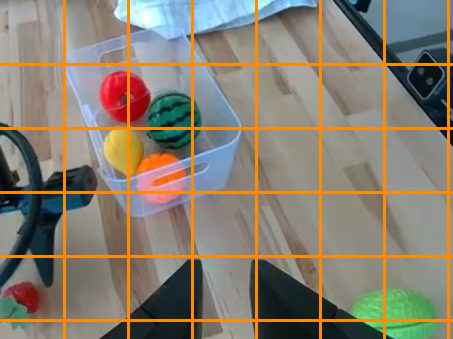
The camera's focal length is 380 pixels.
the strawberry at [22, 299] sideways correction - 172mm left
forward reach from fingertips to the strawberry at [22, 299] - 202mm
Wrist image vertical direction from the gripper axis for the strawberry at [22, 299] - Down
